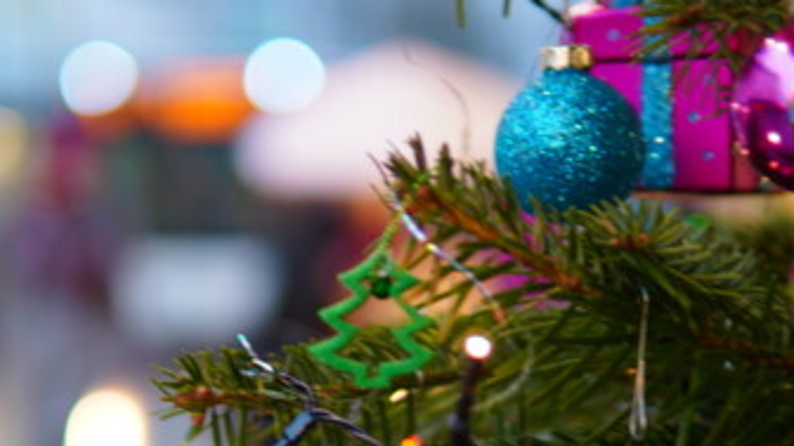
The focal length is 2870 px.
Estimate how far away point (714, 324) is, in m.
0.96
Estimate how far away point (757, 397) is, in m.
0.97
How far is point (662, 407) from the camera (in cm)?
100.2
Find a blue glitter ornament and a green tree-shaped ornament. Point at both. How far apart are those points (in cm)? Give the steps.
Blue glitter ornament: at (570, 138), depth ≈ 100.1 cm
Green tree-shaped ornament: at (346, 331), depth ≈ 98.9 cm
Difference across the image ≈ 10.4 cm
Depth difference = 100.1 - 98.9 = 1.2 cm
Total distance = √(difference across the image² + depth difference²) = √(10.4² + 1.2²) = 10.5 cm
